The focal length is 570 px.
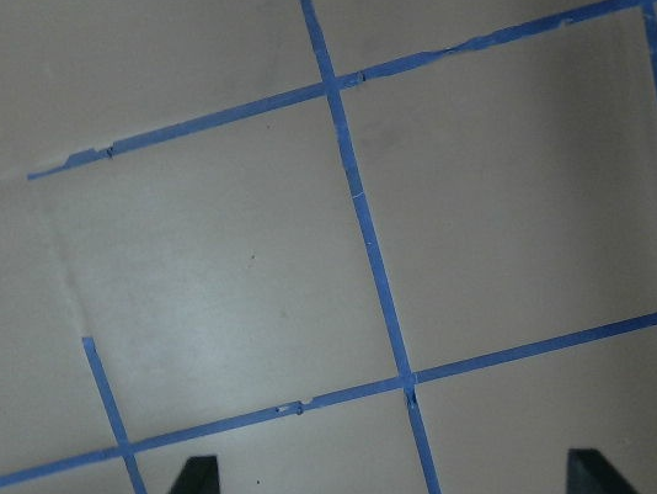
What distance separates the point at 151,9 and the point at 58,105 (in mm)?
104

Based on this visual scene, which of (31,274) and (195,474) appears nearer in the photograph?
(195,474)

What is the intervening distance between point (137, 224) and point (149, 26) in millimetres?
151

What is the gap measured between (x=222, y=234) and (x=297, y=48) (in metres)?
0.153

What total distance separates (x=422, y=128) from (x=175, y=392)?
293mm

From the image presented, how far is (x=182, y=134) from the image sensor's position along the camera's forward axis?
1.466ft

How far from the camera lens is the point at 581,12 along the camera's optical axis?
16.30 inches

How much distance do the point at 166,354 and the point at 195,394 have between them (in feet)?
0.135

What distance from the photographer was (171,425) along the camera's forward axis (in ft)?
1.582

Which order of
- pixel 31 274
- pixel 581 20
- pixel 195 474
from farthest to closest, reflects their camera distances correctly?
pixel 31 274, pixel 581 20, pixel 195 474

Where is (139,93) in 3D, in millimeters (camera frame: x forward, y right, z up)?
(445, -144, 118)

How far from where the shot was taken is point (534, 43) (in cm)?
42.0

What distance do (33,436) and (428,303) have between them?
0.353 m

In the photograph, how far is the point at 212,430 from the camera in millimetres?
480

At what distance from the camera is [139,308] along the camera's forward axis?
46.9cm

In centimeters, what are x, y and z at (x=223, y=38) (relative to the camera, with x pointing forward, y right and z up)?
(43.5, -7.9, 15.6)

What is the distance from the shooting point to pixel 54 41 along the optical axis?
44.4 cm

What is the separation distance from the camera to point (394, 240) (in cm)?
44.8

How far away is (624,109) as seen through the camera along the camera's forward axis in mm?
421

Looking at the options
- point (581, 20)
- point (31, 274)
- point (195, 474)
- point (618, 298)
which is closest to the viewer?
point (195, 474)

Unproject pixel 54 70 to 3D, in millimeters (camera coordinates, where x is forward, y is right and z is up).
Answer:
(447, -209, 135)

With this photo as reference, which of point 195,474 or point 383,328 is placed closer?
point 195,474
